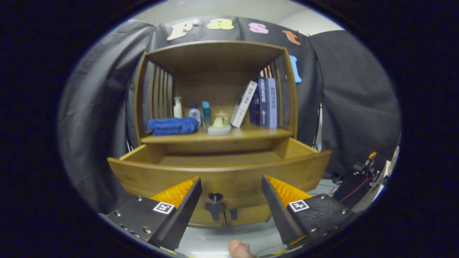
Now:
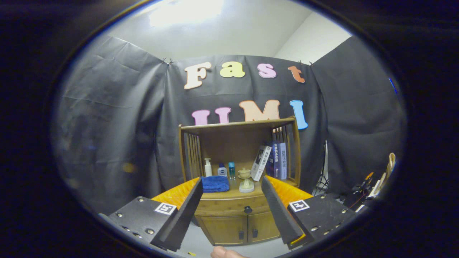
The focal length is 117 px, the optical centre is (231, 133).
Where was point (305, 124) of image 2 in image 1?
[299, 79]
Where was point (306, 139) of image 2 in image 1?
[300, 93]
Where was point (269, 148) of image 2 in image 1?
[254, 84]
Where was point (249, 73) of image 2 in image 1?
[238, 27]
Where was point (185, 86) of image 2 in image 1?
[168, 38]
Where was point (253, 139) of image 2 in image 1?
[236, 80]
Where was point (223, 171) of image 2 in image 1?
[195, 114]
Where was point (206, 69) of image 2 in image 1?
[193, 24]
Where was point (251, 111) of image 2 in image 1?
hidden
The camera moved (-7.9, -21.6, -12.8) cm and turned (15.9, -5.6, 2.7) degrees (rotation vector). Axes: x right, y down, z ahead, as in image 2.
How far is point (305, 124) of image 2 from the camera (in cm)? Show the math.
Same point in image 1: (299, 79)
Lens distortion: too large to triangulate
Depth ≈ 92.1 cm
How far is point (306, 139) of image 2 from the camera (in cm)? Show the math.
Same point in image 1: (300, 93)
Lens distortion: too large to triangulate
Depth ≈ 91.3 cm
